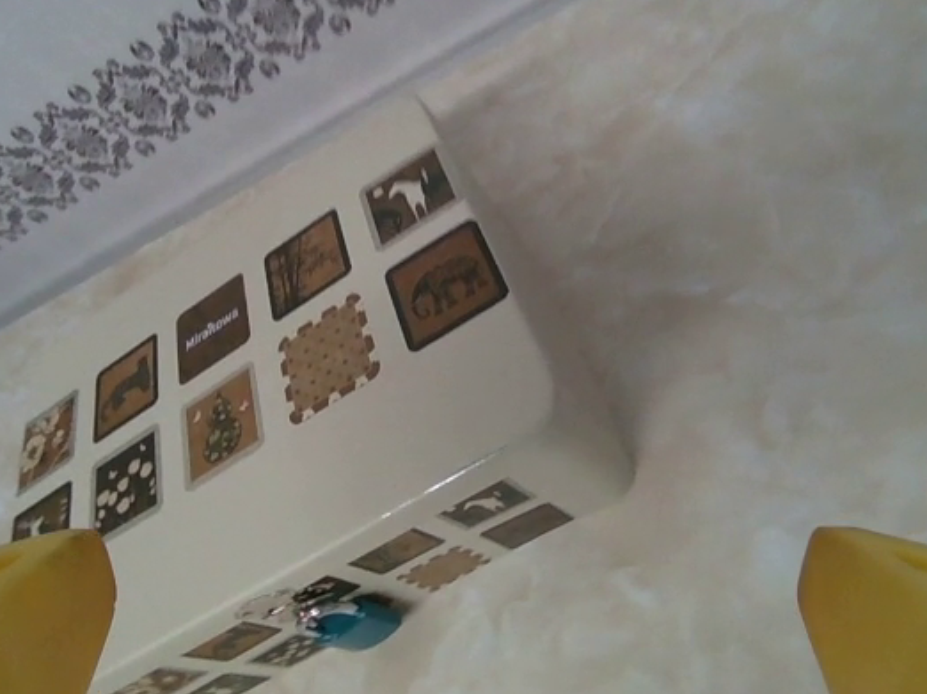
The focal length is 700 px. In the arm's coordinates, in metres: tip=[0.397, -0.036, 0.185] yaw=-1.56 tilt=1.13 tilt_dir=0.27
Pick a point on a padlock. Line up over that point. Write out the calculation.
Padlock: at (357, 625)
Going straight down, the gripper lands at: (727, 689)
Offset right in the picture ≈ -0.122 m
Offset up in the picture ≈ 0.025 m
Picture right, in the arm's axes = (cos(yaw), sin(yaw)) = (cos(-1.56), sin(-1.56)) = (0.011, -1.000)
Picture up, in the arm's axes = (-sin(yaw), cos(yaw)) = (1.000, 0.011)
Move = offset right * picture right + offset up * picture up = -0.122 * (0.011, -1.000) + 0.025 * (1.000, 0.011) = (0.024, 0.122) m
New position = tip + move = (0.397, -0.036) + (0.024, 0.122) = (0.421, 0.086) m
Distance to move = sqrt(0.024^2 + 0.122^2) = 0.124 m
Lined up before the move (within 0.02 m)? 0.124 >= 0.02, so no
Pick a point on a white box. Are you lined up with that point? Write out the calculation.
White box: at (329, 417)
Going straight down, the gripper lands at: (727, 689)
Offset right in the picture ≈ -0.097 m
Offset up in the picture ≈ 0.081 m
Picture right, in the arm's axes = (cos(yaw), sin(yaw)) = (cos(-1.56), sin(-1.56)) = (0.011, -1.000)
Picture up, in the arm's axes = (-sin(yaw), cos(yaw)) = (1.000, 0.011)
Move = offset right * picture right + offset up * picture up = -0.097 * (0.011, -1.000) + 0.081 * (1.000, 0.011) = (0.080, 0.098) m
New position = tip + move = (0.397, -0.036) + (0.080, 0.098) = (0.477, 0.062) m
Distance to move = sqrt(0.080^2 + 0.098^2) = 0.127 m
Lined up (within 0.02 m)? 0.127 >= 0.02, so no
